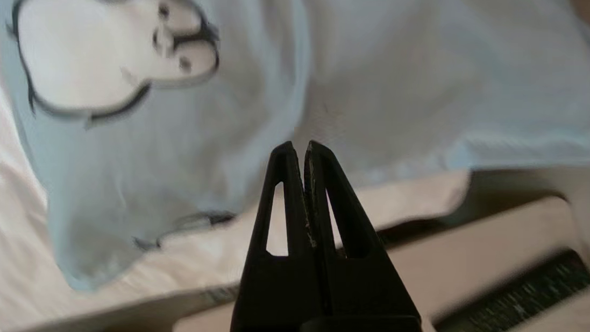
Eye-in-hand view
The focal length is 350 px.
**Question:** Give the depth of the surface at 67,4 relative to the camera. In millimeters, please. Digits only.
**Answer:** 159

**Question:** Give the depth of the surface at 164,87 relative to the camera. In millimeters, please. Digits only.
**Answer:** 164

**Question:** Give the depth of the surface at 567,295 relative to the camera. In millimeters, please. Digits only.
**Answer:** 379

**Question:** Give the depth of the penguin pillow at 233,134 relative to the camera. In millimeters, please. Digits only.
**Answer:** 183

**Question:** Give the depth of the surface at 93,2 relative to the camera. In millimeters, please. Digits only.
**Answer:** 155

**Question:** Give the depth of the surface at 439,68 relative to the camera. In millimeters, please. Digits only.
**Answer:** 174

